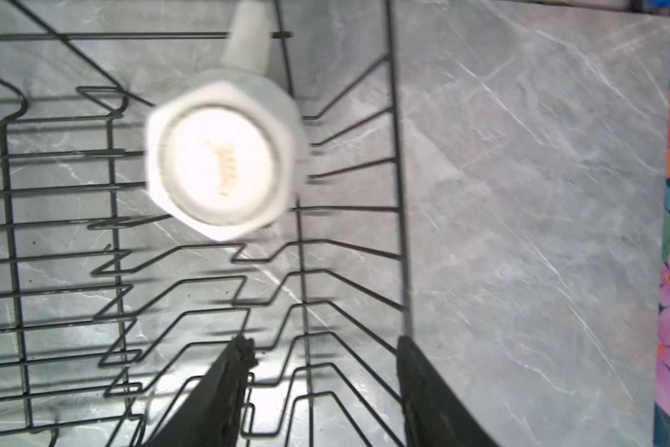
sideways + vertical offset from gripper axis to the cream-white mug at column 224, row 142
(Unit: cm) 3.5 cm to the left, 5.7 cm up
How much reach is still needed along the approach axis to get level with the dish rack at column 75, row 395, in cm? 7.8 cm
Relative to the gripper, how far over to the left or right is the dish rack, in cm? 20.9 cm to the left
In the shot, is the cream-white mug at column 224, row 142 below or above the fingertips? above
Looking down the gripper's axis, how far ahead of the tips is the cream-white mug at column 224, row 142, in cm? 4.1 cm
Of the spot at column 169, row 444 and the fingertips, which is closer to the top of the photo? the fingertips
